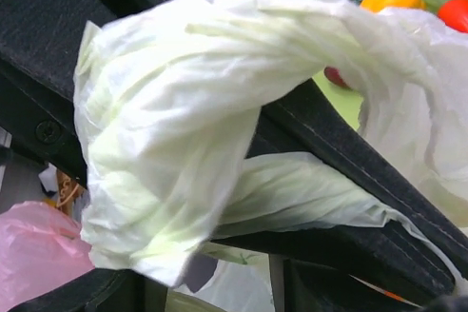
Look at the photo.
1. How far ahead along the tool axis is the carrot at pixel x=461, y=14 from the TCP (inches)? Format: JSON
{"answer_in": 14}
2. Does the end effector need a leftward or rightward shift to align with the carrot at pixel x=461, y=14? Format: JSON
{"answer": "right"}
